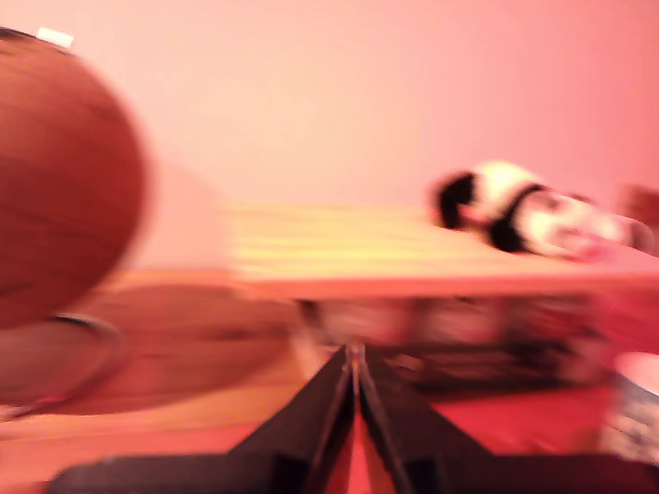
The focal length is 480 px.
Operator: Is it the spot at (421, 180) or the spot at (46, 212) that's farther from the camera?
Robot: The spot at (421, 180)
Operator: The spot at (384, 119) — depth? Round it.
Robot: Around 0.78 m
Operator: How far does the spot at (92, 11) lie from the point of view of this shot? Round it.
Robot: Around 0.63 m
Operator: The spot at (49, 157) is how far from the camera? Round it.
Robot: Around 0.35 m
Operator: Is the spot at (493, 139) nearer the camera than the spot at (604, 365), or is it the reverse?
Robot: The spot at (604, 365)
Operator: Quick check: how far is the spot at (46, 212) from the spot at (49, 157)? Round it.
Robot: Around 0.04 m
